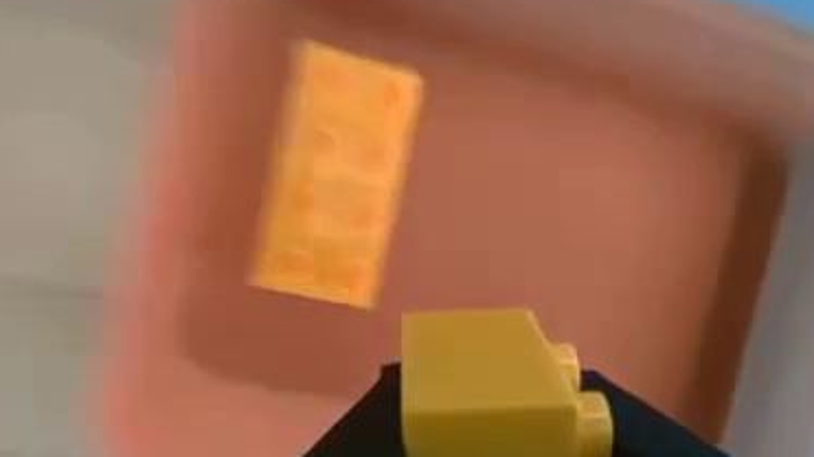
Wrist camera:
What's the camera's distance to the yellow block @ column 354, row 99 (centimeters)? Roughly 21.6 centimeters
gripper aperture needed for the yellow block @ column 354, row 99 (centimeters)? Roughly 3.8 centimeters
